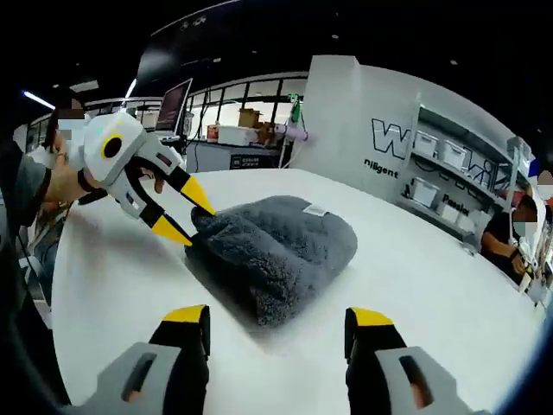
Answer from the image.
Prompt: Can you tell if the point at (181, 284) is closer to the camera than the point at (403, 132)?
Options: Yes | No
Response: Yes

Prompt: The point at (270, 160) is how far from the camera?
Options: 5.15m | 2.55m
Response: 2.55m

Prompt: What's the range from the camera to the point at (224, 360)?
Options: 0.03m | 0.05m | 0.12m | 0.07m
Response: 0.12m

